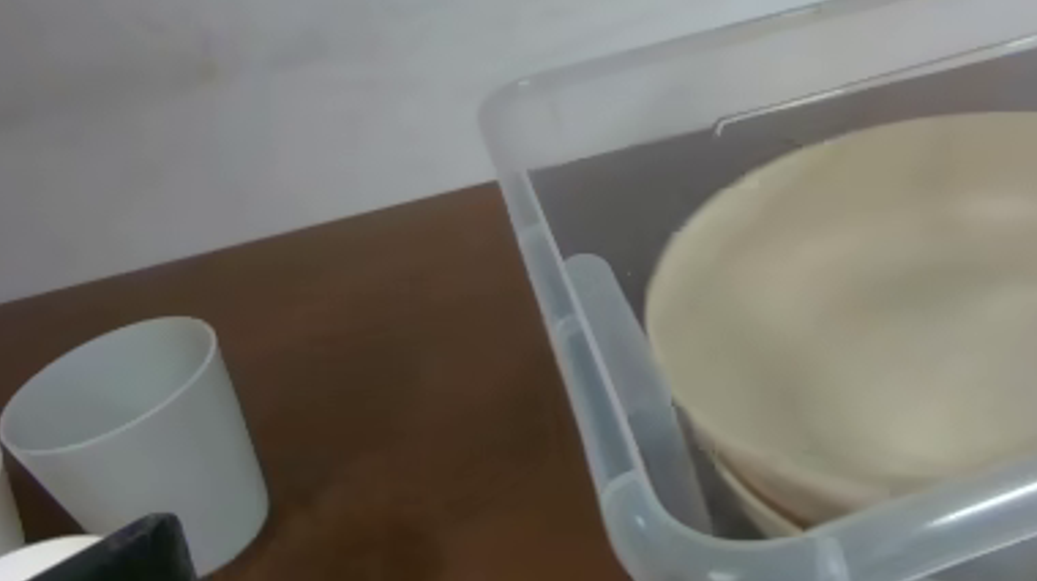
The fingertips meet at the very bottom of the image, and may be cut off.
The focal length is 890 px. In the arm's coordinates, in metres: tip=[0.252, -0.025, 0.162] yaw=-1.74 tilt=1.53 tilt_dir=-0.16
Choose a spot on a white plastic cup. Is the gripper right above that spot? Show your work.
White plastic cup: at (132, 432)
Going straight down, the gripper lands: below the image
Offset right in the image ≈ -0.186 m
Offset up in the image ≈ 0.160 m
Image right, in the arm's axes = (cos(yaw), sin(yaw)) = (cos(-1.74), sin(-1.74)) = (-0.168, -0.986)
Image up, in the arm's axes = (-sin(yaw), cos(yaw)) = (0.986, -0.168)
Move = offset right × image right + offset up × image up = -0.186 × (-0.168, -0.986) + 0.160 × (0.986, -0.168) = (0.189, 0.157) m
Target = tip + move = (0.252, -0.025) + (0.189, 0.157) = (0.441, 0.132) m
Length of the move = √(0.189² + 0.157²) = 0.246 m
Lined up (within 0.02 m)? 0.246 ≥ 0.02, so no
